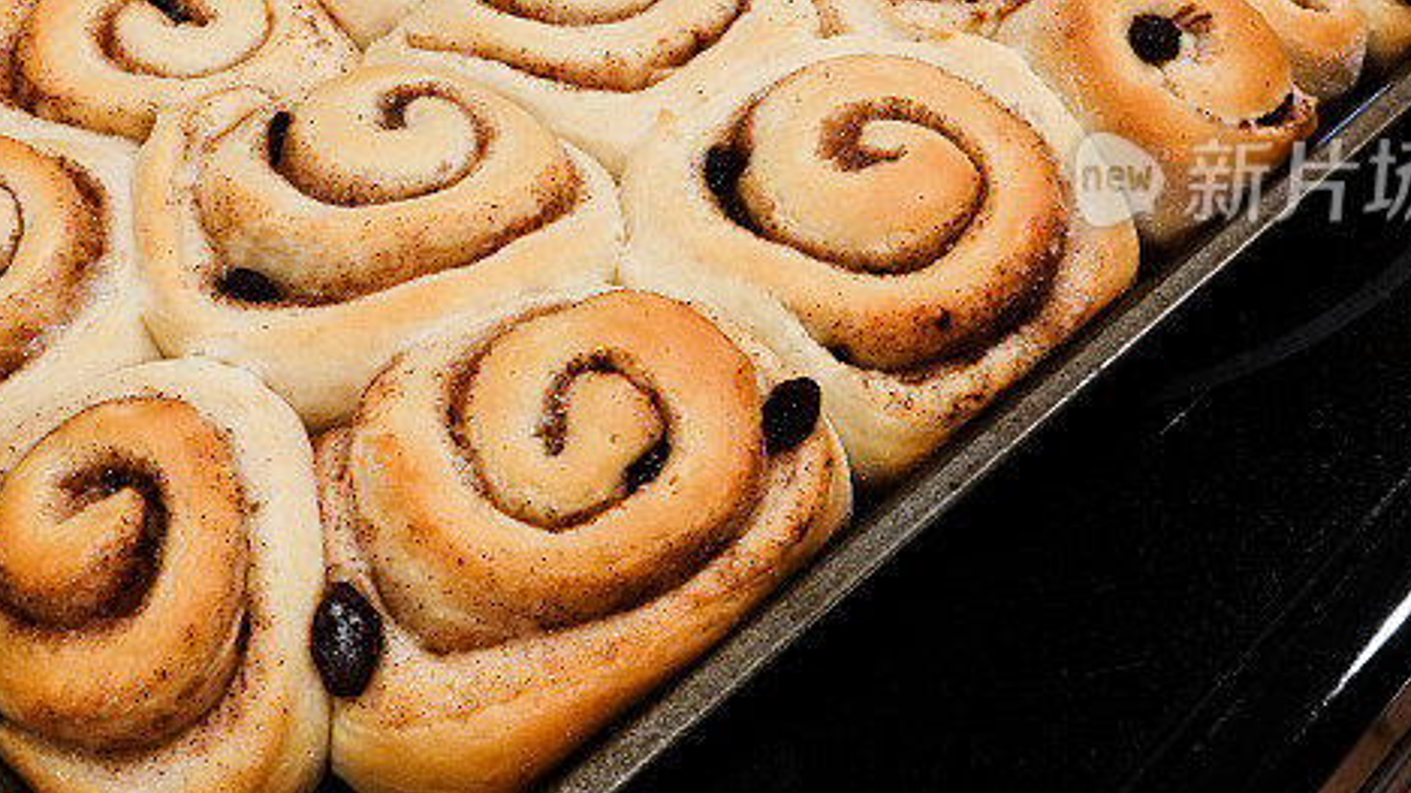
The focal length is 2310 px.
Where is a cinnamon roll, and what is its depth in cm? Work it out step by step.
Location: (556, 538)
Endpoints: (339, 749), (749, 339)
Apparent size = √((749 - 339)² + (749 - 339)²) = 580 px
Physical size ≈ 8.5 cm
Depth = focal length · physical size / apparent size = 2310 · 8.5 / 580 = 33.9 cm
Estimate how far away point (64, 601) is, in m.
0.33
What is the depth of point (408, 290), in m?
0.37
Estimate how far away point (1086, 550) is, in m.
0.37
